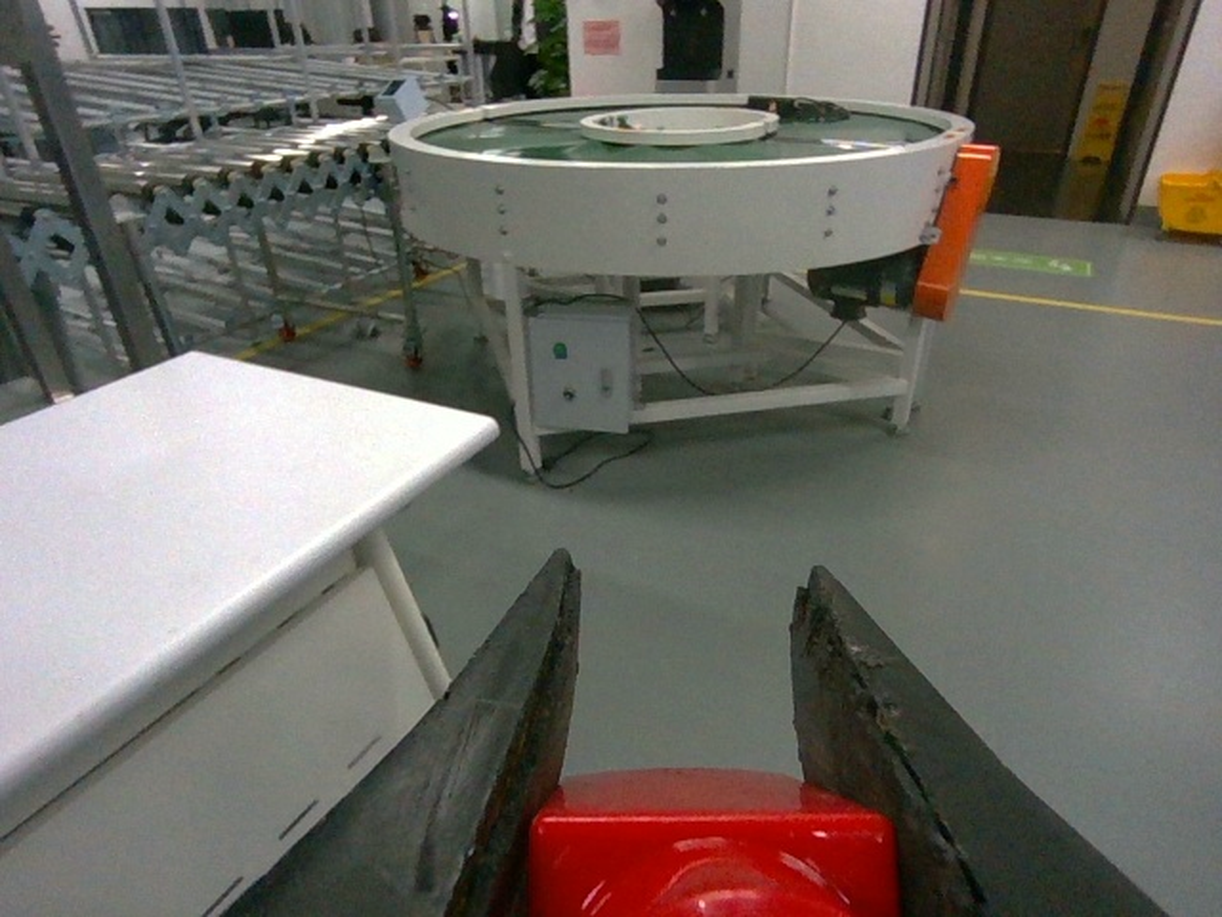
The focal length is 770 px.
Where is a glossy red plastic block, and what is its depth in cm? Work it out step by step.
Location: (631, 841)
Endpoints: (531, 843), (894, 843)
Size in the image = 894 - 531 = 363 px
True size ≈ 3.1 cm
Distance = focal length * true size / size in the image = 770 * 3.1 / 363 = 6.6 cm
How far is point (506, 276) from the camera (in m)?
1.759
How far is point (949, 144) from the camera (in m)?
1.797
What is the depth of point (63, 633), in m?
0.527
